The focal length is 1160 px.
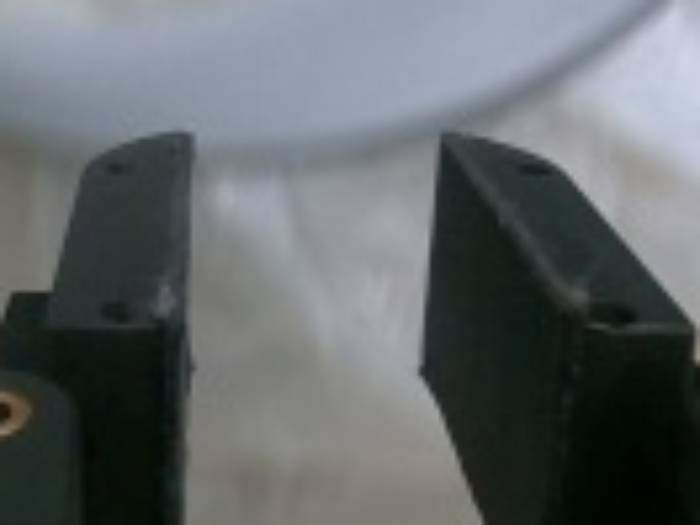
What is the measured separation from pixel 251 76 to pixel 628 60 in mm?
53

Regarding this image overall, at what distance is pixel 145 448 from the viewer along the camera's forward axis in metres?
0.076

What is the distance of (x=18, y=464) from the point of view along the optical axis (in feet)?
0.209

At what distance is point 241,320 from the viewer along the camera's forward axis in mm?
162

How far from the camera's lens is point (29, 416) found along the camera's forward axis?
6.8cm

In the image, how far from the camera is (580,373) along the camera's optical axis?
2.97 inches

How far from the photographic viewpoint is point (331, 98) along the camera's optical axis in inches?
6.04

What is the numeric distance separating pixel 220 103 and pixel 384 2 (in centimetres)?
2.9

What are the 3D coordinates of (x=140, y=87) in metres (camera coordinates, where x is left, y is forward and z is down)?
(0.028, 0.152, -0.024)

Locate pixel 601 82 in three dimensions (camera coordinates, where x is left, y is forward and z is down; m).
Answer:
(-0.034, 0.162, -0.025)

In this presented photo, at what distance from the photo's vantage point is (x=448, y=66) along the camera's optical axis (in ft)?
0.512

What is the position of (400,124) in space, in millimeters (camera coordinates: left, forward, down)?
(-6, 154, -18)

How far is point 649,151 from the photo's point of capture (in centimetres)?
16.2

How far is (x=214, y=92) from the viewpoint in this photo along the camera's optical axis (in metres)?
0.153
